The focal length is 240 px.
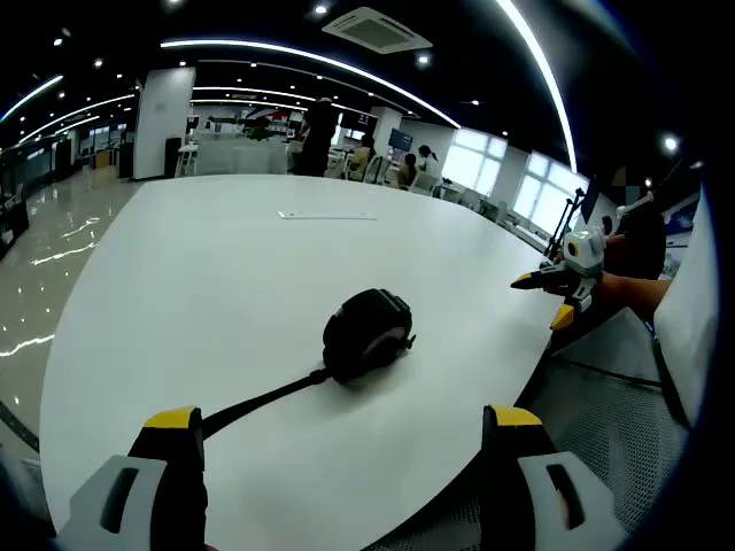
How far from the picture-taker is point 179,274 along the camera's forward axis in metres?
0.291

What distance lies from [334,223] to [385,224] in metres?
0.175

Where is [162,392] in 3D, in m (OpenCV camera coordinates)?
(-0.175, 0.092, 0.157)

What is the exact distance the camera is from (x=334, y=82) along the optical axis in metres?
4.540

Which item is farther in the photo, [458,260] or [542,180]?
[542,180]

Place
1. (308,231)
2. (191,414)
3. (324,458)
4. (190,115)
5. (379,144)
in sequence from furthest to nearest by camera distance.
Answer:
(379,144) → (190,115) → (308,231) → (324,458) → (191,414)

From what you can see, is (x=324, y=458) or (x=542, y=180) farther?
(x=542, y=180)

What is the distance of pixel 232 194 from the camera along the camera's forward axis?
0.639 metres

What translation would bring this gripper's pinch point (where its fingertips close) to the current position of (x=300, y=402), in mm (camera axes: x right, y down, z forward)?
(-52, 41, 85)

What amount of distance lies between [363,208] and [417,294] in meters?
0.488

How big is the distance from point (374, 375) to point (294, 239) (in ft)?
1.059

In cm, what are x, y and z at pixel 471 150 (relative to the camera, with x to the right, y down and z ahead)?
(307.6, -370.6, 512.1)

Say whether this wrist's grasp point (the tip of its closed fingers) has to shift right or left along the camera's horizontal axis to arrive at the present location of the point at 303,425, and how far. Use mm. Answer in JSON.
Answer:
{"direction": "left", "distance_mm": 47}

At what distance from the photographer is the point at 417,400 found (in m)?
0.231

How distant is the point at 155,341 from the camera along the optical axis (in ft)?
0.637

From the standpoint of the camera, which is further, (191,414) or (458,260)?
(458,260)

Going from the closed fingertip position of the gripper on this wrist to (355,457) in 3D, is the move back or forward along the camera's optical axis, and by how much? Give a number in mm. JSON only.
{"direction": "forward", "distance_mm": 52}

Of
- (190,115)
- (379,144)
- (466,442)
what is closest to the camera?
(466,442)

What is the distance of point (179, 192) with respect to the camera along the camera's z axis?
1.923ft

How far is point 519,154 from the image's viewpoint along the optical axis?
4.134m

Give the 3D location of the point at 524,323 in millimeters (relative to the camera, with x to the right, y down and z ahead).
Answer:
(364, 68, 429)

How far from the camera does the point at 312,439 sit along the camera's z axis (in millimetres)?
174

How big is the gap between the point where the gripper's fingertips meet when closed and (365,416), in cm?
10.5

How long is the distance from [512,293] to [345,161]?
12.051ft

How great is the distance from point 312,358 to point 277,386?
51 mm

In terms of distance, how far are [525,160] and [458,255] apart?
19.230 feet

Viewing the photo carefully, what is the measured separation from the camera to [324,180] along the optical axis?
1088mm
